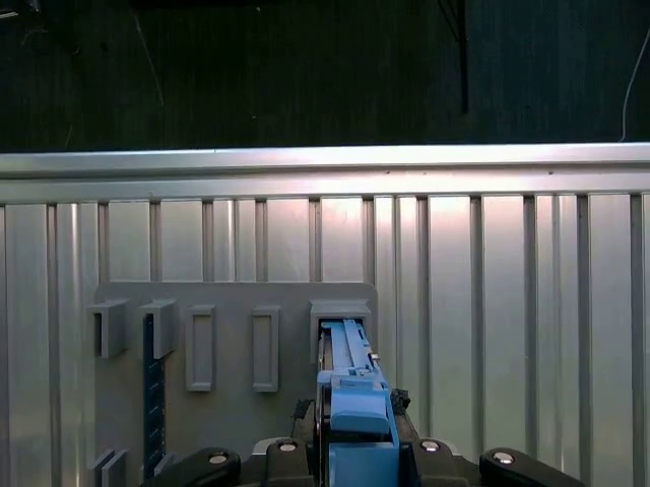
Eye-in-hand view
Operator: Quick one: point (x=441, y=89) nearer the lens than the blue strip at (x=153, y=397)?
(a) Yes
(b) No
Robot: b
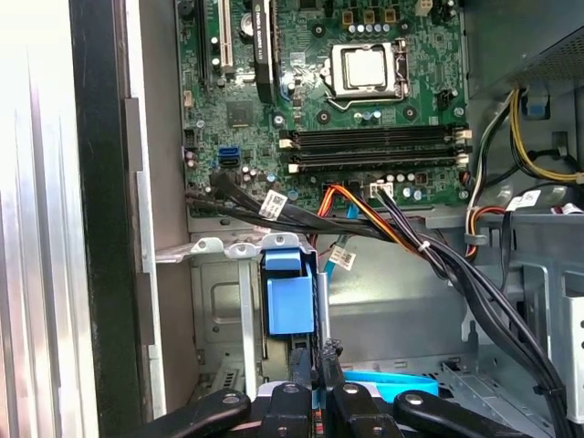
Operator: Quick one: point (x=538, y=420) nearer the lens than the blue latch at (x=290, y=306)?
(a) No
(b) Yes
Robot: a
